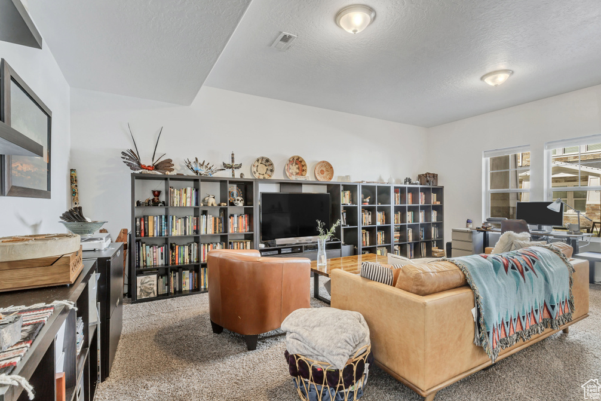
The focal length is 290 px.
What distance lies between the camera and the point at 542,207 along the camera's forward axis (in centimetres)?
438

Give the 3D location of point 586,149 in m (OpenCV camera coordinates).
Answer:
(4.23, -0.75, 4.33)

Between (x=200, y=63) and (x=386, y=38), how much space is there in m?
1.78

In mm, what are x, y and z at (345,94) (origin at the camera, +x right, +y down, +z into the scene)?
(659, -1574, 4341)

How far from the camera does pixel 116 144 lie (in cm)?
357

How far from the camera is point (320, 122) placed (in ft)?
16.4

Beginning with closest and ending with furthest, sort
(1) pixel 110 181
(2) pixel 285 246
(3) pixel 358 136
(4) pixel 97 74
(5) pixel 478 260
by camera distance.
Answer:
(5) pixel 478 260 < (4) pixel 97 74 < (1) pixel 110 181 < (2) pixel 285 246 < (3) pixel 358 136

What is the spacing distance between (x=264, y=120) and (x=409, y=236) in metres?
3.46

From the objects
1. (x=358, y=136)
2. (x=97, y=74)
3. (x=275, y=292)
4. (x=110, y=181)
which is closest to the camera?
(x=275, y=292)

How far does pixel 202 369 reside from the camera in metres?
2.00

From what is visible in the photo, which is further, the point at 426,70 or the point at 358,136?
the point at 358,136

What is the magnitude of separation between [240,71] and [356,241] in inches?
124

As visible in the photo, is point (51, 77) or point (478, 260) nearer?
point (478, 260)

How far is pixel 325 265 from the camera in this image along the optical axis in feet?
10.2

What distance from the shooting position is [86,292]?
137cm

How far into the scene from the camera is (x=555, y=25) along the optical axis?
264cm

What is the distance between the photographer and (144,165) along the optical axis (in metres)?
3.52

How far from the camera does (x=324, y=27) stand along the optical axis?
105 inches

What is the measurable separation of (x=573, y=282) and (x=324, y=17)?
9.69 feet

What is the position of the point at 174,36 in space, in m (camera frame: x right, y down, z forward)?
(-0.96, -1.26, 2.25)

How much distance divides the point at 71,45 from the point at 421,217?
574cm

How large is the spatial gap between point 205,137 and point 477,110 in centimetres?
461

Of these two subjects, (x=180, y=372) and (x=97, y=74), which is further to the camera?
(x=97, y=74)
